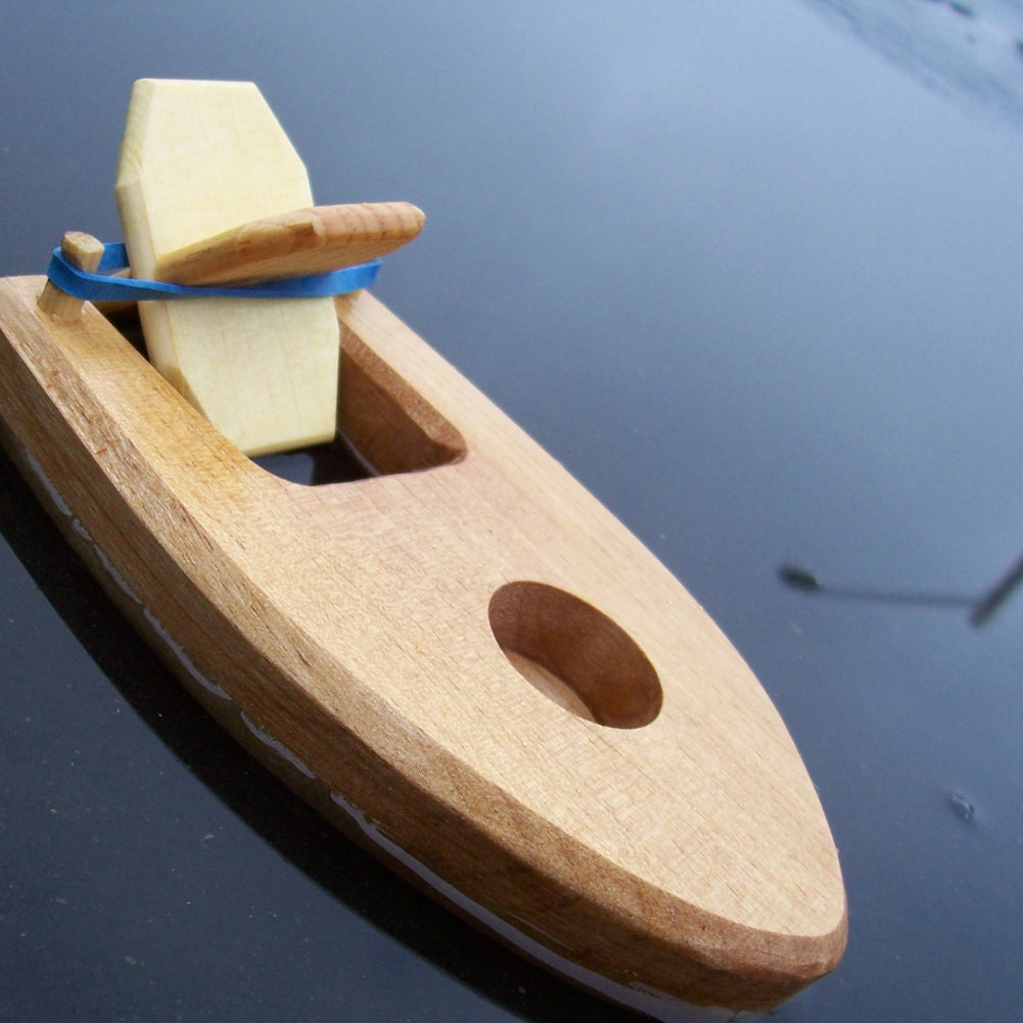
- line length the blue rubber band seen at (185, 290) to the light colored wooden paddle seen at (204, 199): 0.019 m
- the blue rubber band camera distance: 0.261 m
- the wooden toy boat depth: 0.234 m
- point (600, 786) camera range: 0.228 m
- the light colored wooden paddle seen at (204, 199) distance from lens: 0.269 m
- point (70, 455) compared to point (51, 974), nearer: Point (51, 974)
